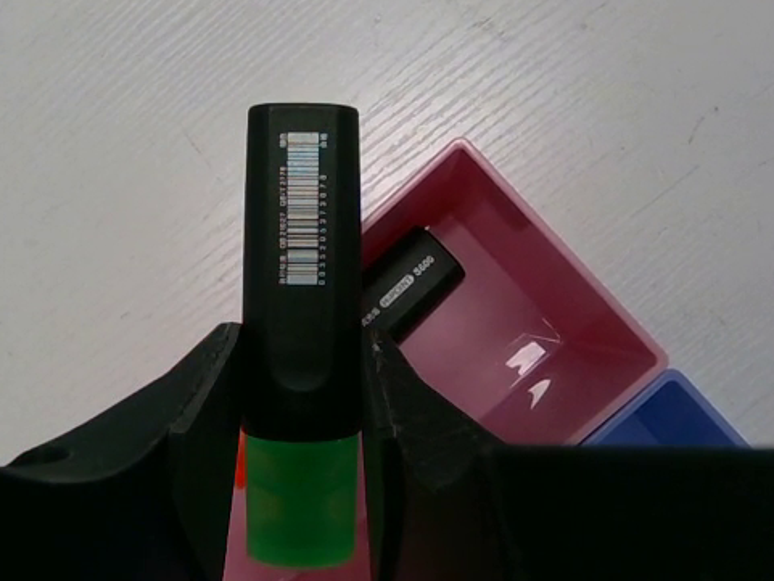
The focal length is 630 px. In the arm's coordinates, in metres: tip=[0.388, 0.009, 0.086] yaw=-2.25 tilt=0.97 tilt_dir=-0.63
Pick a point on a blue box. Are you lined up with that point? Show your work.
Blue box: pixel (668, 417)
Where the gripper would land if it went straight down: (303, 341)
Offset right in the image ≈ 0.095 m
Offset up in the image ≈ -0.021 m
Image right, in the arm's axes = (cos(yaw), sin(yaw)) = (cos(-2.25), sin(-2.25)) = (-0.628, -0.778)
Image up, in the arm's axes = (-sin(yaw), cos(yaw)) = (0.778, -0.628)
Move = offset right × image right + offset up × image up = 0.095 × (-0.628, -0.778) + (-0.021) × (0.778, -0.628) = (-0.076, -0.061) m
New position = tip + move = (0.388, 0.009) + (-0.076, -0.061) = (0.312, -0.052) m
Distance to move = √((-0.076)² + (-0.061)²) = 0.097 m
Lined up (within 0.02 m)? 0.097 ≥ 0.02, so no
